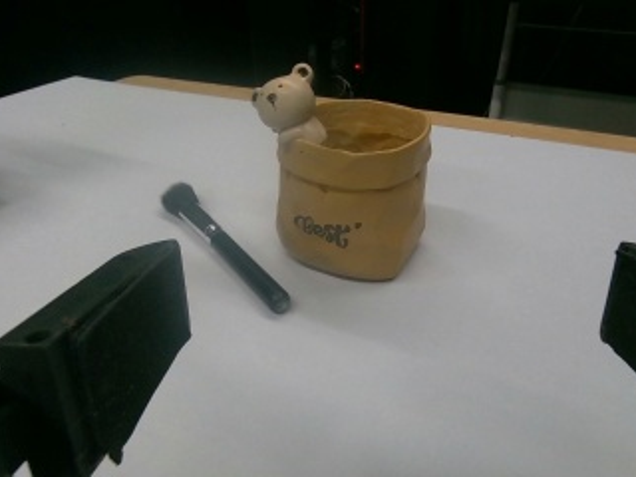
Operator: nearer the camera? the point at <605, 112> or the point at <517, 205>
Robot: point at <517, 205>
Operator: What's the depth to the point at <181, 299>? Measure in cm.
Robot: 8.7
Operator: How far into the scene is the point at <533, 334>, counting from the camera? Measure in cm.
Robot: 19.5
